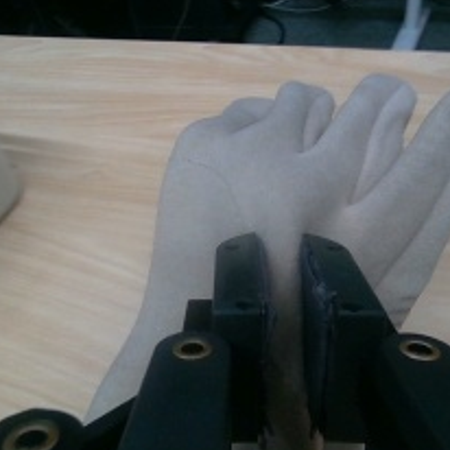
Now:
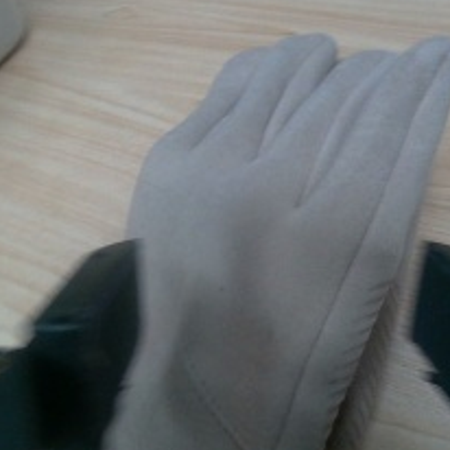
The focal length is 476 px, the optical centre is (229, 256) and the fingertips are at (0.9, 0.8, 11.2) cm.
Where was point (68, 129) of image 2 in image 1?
[53, 277]
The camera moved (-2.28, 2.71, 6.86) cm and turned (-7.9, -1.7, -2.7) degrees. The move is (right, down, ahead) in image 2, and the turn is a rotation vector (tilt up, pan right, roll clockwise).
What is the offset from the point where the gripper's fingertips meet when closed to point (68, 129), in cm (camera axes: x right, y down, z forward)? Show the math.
In image 1: (53, 277)
Lens distortion: small
With the camera's turn undone = (53, 277) rotated by (7.9, 1.7, 2.7) degrees = (69, 203)
Parallax in y = 203 − 129 = 74 px
Pixels from centre = 203 − 256 = -53 px
Depth = (focal length × move down − pixels from centre × move ahead) / parallax = (476 × 2.71 − (-53) × 6.86) / 74 = (1289.96 − (-363.58)) / 74 = 1653.54 / 74 = 22.3 cm
Right of the camera = (x − centre x) × depth / focal length = (68 − 229) × 22.3 / 476 = -7.5 cm
Down from the camera = (y − centre y) × depth / focal length = (129 − 256) × 22.3 / 476 = -5.9 cm
Offset = (right, down, depth) − fingertips = (-7.5, -5.9, 22.3) − (0.9, 0.8, 11.2) = (-8.4, -6.7, 11.1) cm
Between the fingers? no
